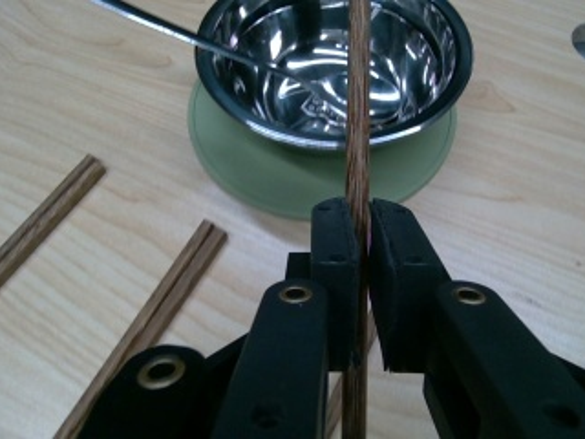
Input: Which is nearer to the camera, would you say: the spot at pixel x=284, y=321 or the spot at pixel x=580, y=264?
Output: the spot at pixel x=284, y=321
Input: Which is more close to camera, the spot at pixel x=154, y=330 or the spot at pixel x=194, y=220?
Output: the spot at pixel x=154, y=330
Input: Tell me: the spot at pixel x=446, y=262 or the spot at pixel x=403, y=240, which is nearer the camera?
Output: the spot at pixel x=403, y=240
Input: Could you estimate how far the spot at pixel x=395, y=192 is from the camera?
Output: 20.9 centimetres
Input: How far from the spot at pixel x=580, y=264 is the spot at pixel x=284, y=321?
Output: 18.9 centimetres
